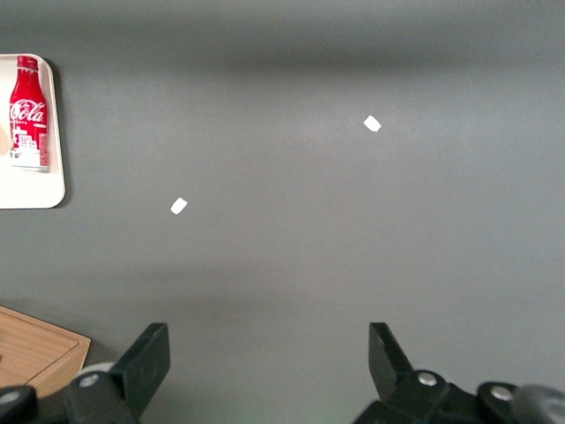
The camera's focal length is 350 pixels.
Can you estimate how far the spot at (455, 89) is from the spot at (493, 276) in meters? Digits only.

0.327

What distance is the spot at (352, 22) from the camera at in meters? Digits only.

0.554

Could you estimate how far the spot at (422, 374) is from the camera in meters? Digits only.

0.104

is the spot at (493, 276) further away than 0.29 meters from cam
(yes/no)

yes

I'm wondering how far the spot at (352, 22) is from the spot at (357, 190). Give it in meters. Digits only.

0.265

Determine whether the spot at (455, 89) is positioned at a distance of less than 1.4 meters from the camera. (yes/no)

yes

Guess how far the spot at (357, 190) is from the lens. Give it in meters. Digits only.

0.591

